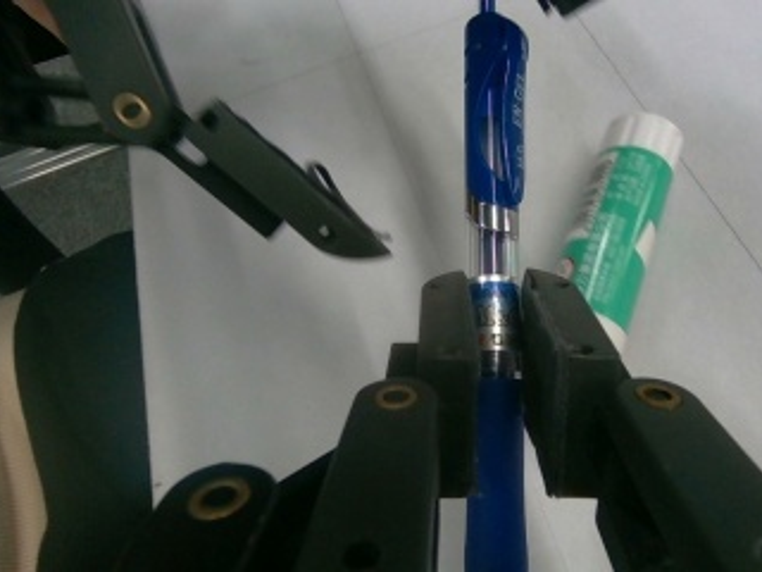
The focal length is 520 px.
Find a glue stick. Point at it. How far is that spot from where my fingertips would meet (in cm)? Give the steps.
Where the fingertips would meet: at (489, 315), depth ~ 11.2 cm
Glue stick: at (608, 241), depth ~ 14.5 cm
Forward = object depth - fingertip depth = 14.5 - 11.2 = 3.3 cm
Right of the fingertips ~ 3.6 cm
Down from the fingertips ~ -1.9 cm
Distance = sqrt(forward**2 + right**2 + down**2) = sqrt(3.3**2 + 3.6**2 + (-1.9)**2) = 5.2 cm
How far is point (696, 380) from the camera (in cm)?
15.0
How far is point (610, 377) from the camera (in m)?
0.071
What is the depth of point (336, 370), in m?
0.167
